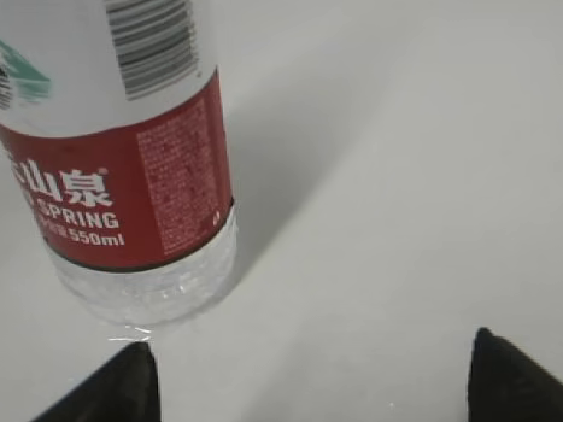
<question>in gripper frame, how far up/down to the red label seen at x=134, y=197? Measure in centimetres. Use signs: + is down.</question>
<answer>-2.1</answer>
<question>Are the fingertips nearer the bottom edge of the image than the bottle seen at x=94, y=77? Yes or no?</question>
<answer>Yes.</answer>
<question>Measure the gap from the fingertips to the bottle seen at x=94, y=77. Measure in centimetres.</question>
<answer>8.3</answer>
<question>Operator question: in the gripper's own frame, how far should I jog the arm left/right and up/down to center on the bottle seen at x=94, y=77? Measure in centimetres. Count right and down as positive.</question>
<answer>[-4.9, -5.4]</answer>
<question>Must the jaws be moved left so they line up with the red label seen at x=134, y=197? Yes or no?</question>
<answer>Yes.</answer>
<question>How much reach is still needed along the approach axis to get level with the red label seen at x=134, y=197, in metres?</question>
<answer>0.054</answer>
